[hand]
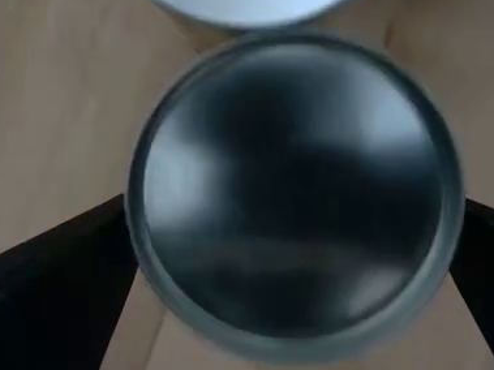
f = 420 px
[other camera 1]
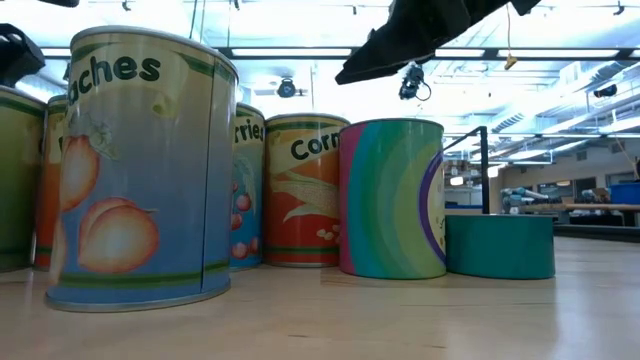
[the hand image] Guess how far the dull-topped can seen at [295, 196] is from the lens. ~76 mm
